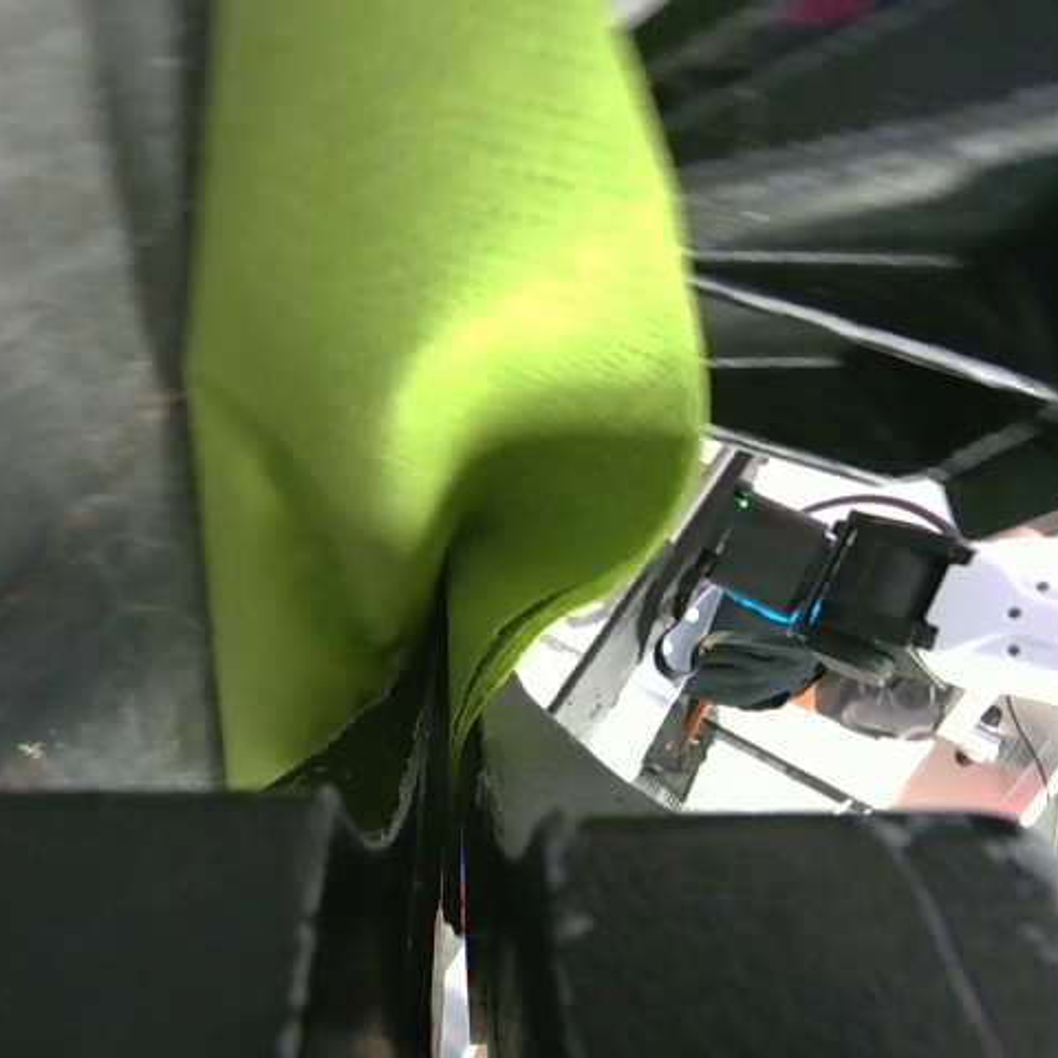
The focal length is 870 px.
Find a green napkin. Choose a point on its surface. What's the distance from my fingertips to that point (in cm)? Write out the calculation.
Where the fingertips would meet: pixel (454, 640), depth ≈ 14.9 cm
Green napkin: pixel (444, 347), depth ≈ 8.3 cm
Ahead = object depth − fingertip depth = 8.3 − 14.9 = -6.6 cm
Right of the fingertips ≈ 0.0 cm
Down from the fingertips ≈ -3.6 cm
Straight-line distance = √(ahead² + right² + down²) = √((-6.6)² + 0.0² + (-3.6)²) = 7.5 cm
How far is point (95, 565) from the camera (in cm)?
9.1
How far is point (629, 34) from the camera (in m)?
0.076
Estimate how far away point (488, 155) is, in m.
0.071
